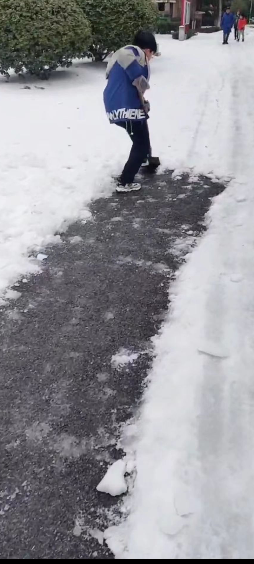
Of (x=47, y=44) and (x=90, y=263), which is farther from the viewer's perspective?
(x=47, y=44)

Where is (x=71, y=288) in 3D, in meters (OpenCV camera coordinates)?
(-0.38, 0.05, 3.37)

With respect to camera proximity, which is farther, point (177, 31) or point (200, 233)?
point (177, 31)

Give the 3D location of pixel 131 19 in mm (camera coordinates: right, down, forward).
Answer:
(97, -6148, 11220)

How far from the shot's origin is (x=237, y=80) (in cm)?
1107

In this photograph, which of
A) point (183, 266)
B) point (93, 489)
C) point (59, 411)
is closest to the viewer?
point (93, 489)

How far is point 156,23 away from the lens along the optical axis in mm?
12595

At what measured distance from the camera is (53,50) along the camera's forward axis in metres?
9.66

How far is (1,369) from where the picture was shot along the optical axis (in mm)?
2680

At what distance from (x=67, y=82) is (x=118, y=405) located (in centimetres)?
969

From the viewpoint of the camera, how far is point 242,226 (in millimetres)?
4081

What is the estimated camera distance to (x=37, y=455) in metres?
2.17

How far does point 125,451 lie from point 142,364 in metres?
0.58

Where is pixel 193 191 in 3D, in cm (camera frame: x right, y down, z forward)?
(68, -93, 491)

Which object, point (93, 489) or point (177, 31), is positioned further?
point (177, 31)

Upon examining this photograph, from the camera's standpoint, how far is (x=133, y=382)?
2542mm

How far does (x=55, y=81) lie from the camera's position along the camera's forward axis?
10651 mm

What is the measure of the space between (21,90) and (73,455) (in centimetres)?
913

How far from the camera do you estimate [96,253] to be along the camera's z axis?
12.5ft

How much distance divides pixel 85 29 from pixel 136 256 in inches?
315

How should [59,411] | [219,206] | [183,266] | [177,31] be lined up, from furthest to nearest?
[177,31], [219,206], [183,266], [59,411]

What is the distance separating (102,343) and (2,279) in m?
1.01

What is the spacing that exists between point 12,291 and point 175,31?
27.6 meters
